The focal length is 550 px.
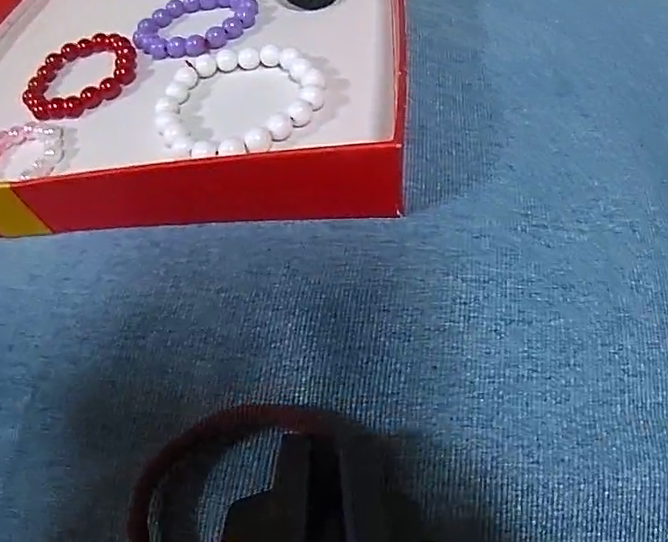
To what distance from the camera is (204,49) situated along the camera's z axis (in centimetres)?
22.9

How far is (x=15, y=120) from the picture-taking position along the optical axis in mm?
232

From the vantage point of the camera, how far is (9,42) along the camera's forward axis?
0.294m

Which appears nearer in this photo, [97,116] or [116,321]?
[116,321]

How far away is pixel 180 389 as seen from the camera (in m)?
0.144

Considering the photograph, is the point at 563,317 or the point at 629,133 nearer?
the point at 563,317

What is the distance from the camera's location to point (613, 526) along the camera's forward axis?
0.109 metres

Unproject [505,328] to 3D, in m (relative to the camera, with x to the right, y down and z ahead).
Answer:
(0.046, 0.015, 0.143)

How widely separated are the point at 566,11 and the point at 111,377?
0.257m

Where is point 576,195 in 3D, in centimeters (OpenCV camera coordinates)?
(7.9, -2.6, 16.8)

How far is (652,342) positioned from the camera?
0.135m

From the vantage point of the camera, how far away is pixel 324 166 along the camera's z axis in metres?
0.152

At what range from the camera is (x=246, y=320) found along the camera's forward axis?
0.154 metres

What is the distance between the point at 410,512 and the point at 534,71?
7.24 inches

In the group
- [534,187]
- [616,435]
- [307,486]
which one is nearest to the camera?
[307,486]

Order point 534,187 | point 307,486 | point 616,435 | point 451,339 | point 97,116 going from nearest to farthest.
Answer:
point 307,486 < point 616,435 < point 451,339 < point 534,187 < point 97,116

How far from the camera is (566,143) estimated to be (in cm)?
18.2

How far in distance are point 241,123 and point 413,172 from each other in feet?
0.222

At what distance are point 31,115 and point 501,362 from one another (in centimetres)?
23.3

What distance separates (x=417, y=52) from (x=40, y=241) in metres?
0.169

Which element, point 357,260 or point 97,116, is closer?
point 357,260

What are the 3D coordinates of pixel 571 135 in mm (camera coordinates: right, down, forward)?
(86, -50, 184)

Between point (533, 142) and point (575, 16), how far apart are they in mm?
107
